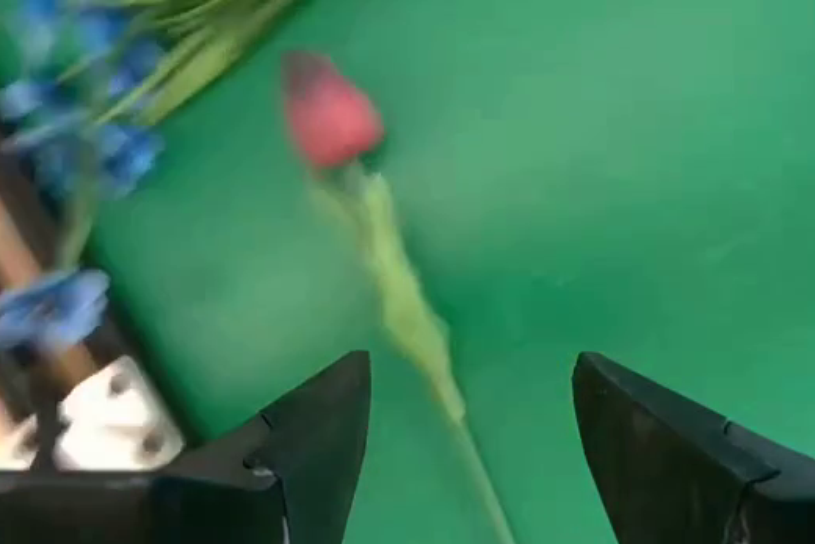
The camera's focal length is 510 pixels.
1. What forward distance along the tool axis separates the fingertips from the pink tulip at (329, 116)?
Approx. 5.0 inches.
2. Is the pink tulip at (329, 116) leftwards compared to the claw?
Yes
